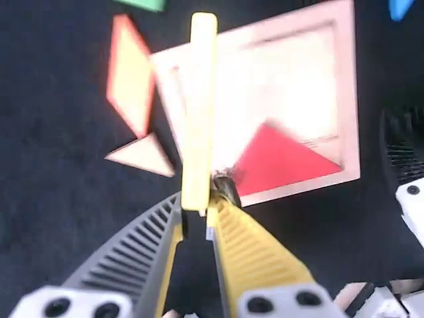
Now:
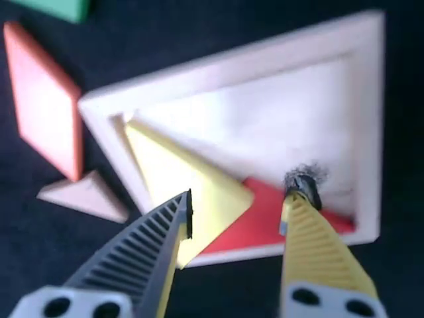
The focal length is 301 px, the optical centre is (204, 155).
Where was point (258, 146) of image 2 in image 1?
[270, 95]
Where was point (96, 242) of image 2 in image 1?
[146, 204]
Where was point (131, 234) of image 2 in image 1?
on the gripper
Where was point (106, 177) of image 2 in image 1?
[159, 137]
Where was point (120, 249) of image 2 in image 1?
on the gripper
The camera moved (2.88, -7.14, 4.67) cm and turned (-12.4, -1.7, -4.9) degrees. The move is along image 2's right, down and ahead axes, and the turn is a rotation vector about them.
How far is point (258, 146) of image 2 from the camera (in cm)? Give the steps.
In image 1: (270, 95)
Lens distortion: small
Without the rotation = (270, 95) rotated by (12.4, 1.7, 4.9) degrees = (293, 29)
Parallax in y = 29 − 146 = -117 px
Pixels from centre = 29 − 155 = -126 px
Depth = (focal length × move down − pixels from centre × move ahead) ÷ parallax = (301 × (-7.14) − (-126) × 4.67) ÷ (-117) = (-2149.14 − (-588.42)) ÷ (-117) = -1560.72 ÷ (-117) = 13.3 cm
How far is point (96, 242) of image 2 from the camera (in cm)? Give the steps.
In image 1: (146, 204)
Lens distortion: small
Without the rotation = (146, 204) rotated by (12.4, 1.7, 4.9) degrees = (155, 134)
Parallax in y = 134 − 242 = -108 px
Pixels from centre = 134 − 155 = -21 px
Depth = (focal length × move down − pixels from centre × move ahead) ÷ parallax = (301 × (-7.14) − (-21) × 4.67) ÷ (-108) = (-2149.14 − (-98.07)) ÷ (-108) = -2051.07 ÷ (-108) = 19.0 cm
